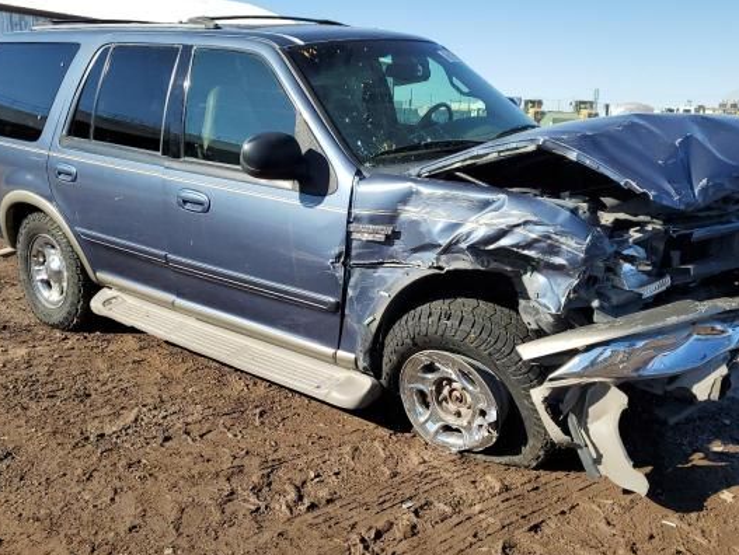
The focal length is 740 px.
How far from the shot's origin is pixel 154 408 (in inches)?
164

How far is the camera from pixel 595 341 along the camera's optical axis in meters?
2.75

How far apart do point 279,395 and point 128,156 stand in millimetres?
1701

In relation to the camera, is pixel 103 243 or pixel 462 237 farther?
pixel 103 243

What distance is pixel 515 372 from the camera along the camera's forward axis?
3.09 meters

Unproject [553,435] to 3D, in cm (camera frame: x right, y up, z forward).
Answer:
(75, -65, 304)

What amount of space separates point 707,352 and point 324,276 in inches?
67.4

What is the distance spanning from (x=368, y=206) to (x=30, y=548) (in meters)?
1.94

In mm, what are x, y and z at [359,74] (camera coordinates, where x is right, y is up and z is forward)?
(-53, 1108, 4038)

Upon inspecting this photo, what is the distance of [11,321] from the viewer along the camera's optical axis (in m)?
5.72

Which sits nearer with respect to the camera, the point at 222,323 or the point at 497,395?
the point at 497,395

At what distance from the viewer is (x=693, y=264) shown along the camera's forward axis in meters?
3.25

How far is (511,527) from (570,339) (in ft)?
2.62

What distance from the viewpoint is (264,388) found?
14.5 feet

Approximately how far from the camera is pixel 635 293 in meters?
2.94

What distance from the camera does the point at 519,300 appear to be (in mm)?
3039

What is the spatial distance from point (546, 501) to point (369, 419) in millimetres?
1149

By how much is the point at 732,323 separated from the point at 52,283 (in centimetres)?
458

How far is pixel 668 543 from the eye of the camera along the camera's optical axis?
2853mm

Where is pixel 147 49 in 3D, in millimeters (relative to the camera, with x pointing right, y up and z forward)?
(-1346, 1385, 4514)

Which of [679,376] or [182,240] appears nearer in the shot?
[679,376]

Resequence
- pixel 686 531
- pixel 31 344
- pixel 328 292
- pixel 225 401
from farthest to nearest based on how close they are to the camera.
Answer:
1. pixel 31 344
2. pixel 225 401
3. pixel 328 292
4. pixel 686 531

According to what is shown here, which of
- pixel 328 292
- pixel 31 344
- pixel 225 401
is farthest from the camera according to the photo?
pixel 31 344
